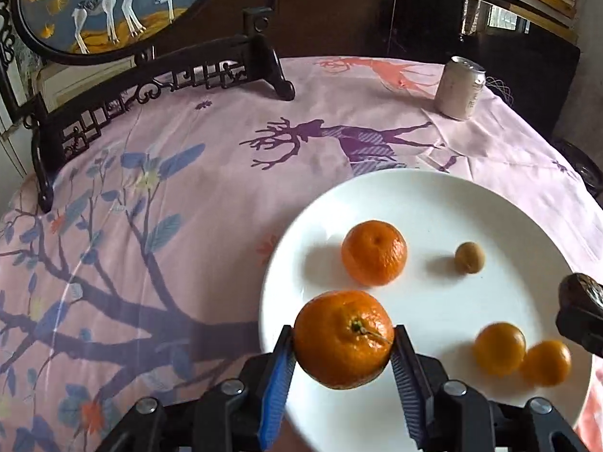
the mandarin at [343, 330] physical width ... 0.036 m
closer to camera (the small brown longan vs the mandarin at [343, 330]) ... The mandarin
